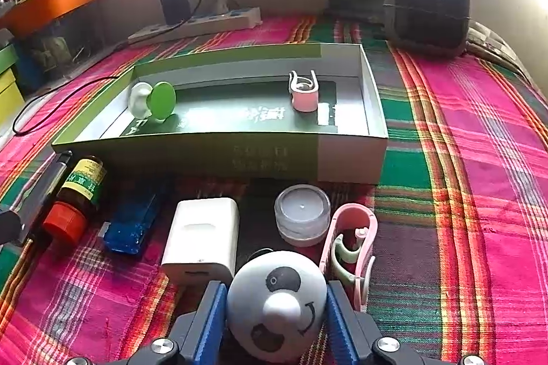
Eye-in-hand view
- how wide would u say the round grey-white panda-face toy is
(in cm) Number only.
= 3.7
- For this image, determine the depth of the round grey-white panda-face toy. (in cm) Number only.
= 10.7
